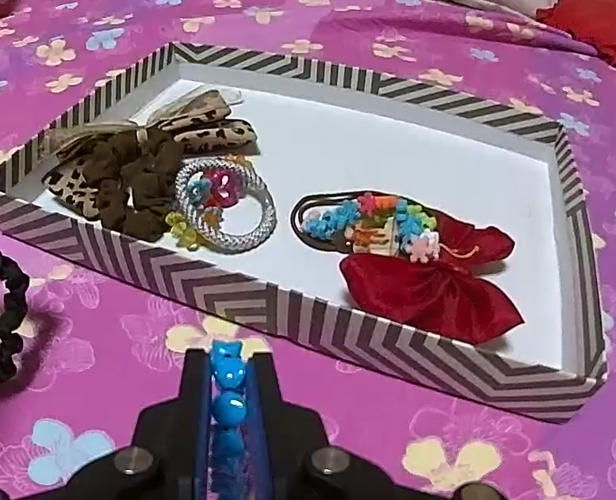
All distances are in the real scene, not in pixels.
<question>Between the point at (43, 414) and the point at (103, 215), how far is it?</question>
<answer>112 mm.</answer>
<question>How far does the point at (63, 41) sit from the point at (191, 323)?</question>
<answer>404 mm.</answer>
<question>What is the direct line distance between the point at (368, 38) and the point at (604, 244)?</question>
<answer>346 mm.</answer>
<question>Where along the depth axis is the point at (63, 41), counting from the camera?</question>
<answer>445 mm.</answer>
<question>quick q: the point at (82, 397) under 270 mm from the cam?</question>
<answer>Yes.</answer>
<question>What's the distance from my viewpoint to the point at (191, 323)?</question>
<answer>221 mm.</answer>
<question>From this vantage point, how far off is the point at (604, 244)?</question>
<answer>284 mm.</answer>
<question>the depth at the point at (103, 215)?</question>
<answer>243 mm.</answer>
